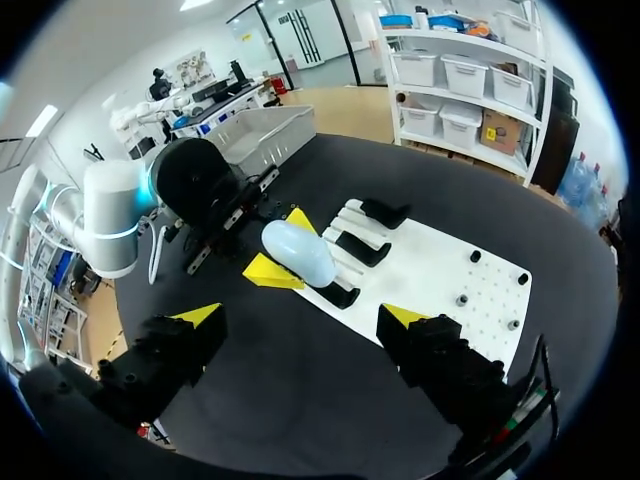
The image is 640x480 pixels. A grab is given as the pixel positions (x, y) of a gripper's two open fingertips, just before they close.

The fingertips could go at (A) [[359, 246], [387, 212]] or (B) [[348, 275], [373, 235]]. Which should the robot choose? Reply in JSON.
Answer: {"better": "B", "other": "finger_hits_object"}

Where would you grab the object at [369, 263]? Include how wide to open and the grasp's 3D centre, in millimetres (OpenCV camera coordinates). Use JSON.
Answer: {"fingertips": [[353, 269], [371, 241]], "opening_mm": 42, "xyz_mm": [65, 26, 242]}

